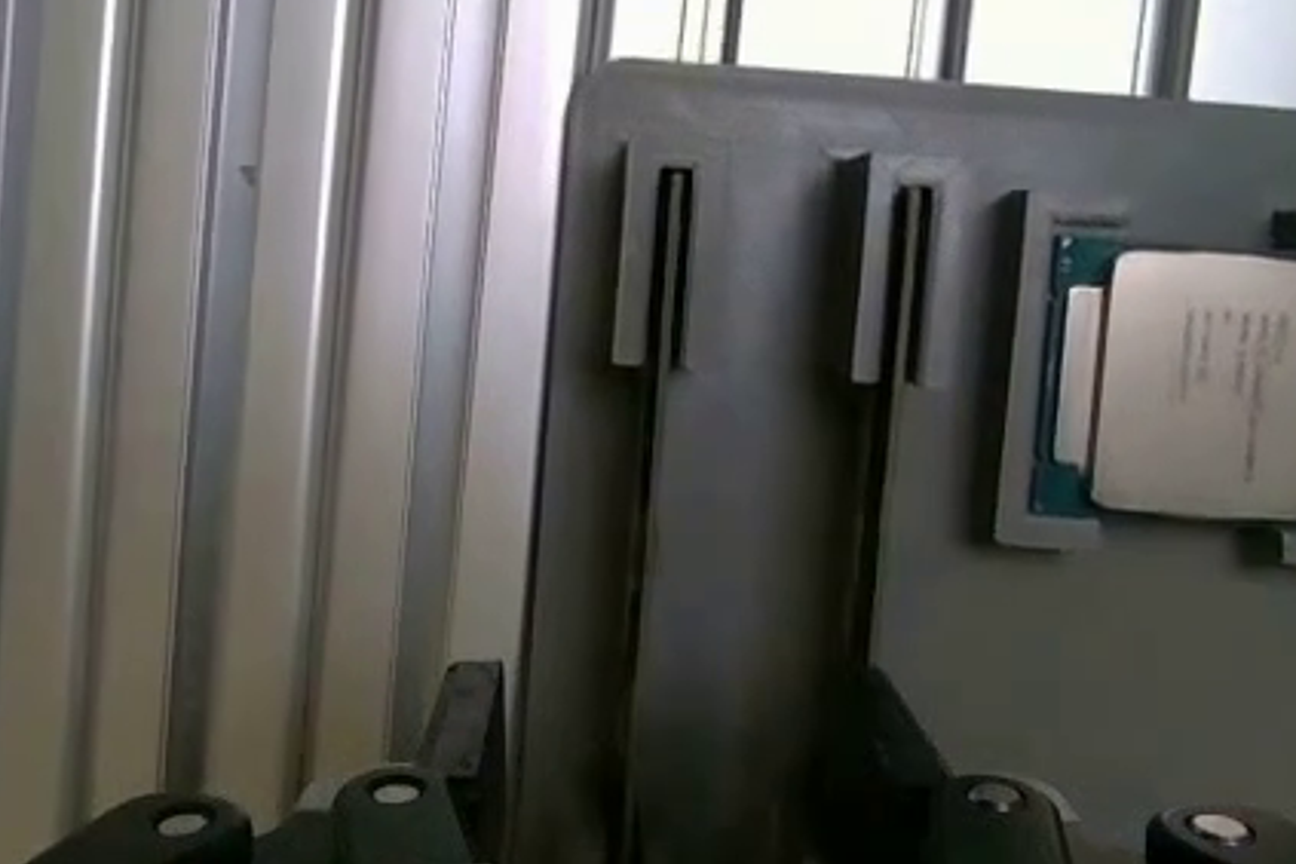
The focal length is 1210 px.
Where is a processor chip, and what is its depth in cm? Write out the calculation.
Position in the image: (1220, 344)
Edge pixels: (1213, 519), (1235, 256)
Apparent size = sqrt((1235 - 1213)^2 + (519 - 256)^2) = 264 px
True size: about 4.2 cm
Distance from the camera = focal length * true size / apparent size = 1210 * 4.2 / 264 = 19.2 cm
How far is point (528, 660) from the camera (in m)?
0.212
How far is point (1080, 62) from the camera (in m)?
0.208
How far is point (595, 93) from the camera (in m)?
0.205
